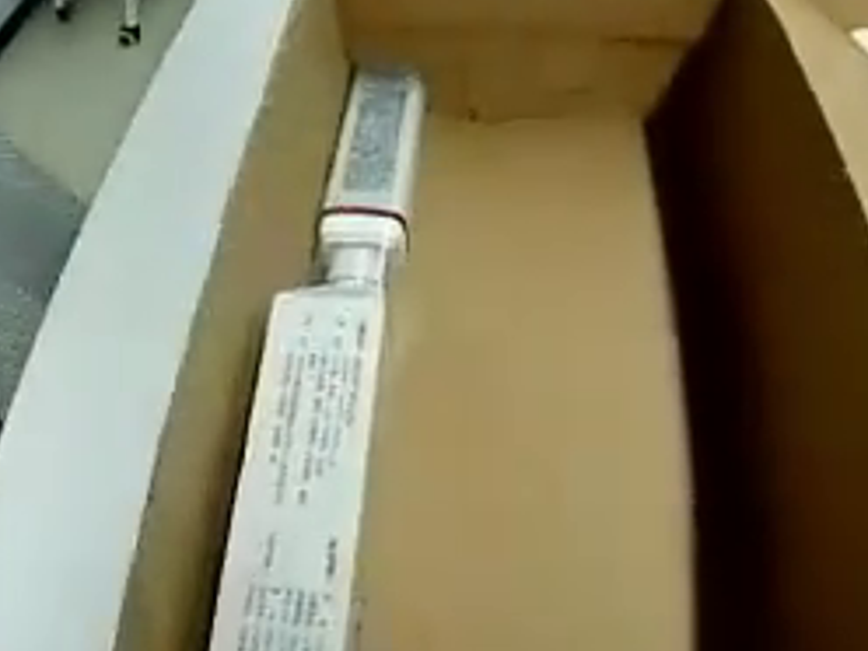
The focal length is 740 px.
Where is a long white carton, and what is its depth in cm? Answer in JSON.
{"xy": [302, 505], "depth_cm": 15.3}
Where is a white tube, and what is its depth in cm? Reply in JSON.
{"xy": [369, 166], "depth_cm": 24.5}
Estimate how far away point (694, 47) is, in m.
0.237
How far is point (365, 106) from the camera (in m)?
0.263
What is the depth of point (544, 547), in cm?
20.3
